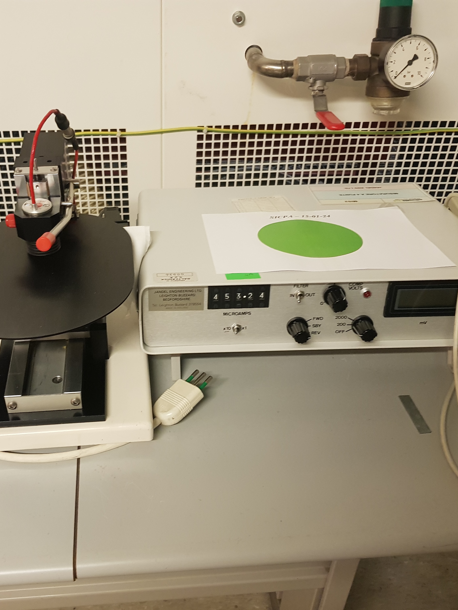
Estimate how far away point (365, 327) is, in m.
0.68
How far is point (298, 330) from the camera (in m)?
0.68
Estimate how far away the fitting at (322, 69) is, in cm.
80.3
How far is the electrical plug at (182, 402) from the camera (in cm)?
65.5
